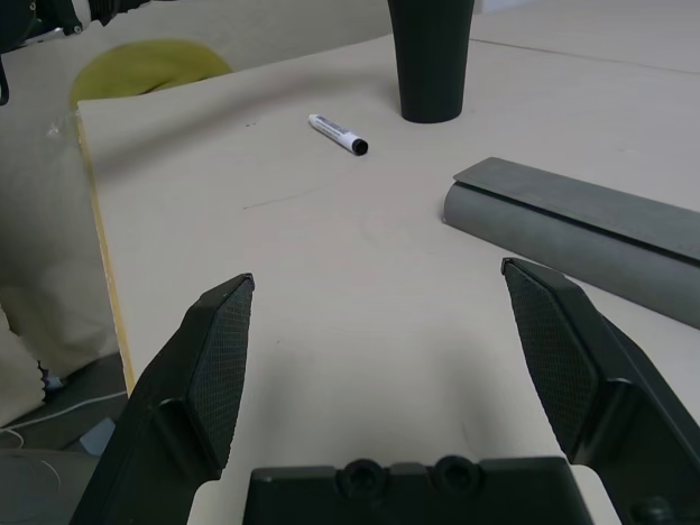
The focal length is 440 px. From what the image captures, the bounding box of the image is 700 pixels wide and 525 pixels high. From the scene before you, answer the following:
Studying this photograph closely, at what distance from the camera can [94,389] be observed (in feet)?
3.325

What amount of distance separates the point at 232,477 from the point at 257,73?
563 mm

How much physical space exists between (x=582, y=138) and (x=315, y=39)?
77.7 centimetres

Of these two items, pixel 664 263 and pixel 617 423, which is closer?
pixel 617 423

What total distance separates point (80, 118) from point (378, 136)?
1.222 feet

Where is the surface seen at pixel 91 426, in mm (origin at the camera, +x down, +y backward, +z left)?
(355, -939, 558)

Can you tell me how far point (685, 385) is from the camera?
16.4 centimetres

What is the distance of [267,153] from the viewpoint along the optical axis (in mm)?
375

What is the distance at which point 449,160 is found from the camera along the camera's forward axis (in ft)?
1.078

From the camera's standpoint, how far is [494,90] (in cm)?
45.0

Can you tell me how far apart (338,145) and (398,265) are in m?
0.173

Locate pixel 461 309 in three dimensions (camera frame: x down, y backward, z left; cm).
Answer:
(2.2, -20.8, -5.2)

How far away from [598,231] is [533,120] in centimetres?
21.3

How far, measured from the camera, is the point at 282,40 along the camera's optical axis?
92.2 cm

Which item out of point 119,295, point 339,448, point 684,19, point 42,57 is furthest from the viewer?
point 42,57

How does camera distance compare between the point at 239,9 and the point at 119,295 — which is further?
the point at 239,9

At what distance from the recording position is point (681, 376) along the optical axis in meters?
0.167

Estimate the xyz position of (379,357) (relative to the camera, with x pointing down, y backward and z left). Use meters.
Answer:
(0.041, -0.191, -0.013)

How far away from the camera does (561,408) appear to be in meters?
0.092

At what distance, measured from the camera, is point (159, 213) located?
1.013 ft

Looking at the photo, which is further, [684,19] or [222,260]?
[684,19]

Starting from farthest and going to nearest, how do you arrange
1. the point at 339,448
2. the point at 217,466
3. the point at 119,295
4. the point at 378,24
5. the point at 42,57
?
the point at 378,24 → the point at 42,57 → the point at 119,295 → the point at 339,448 → the point at 217,466

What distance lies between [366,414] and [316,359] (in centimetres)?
3.5
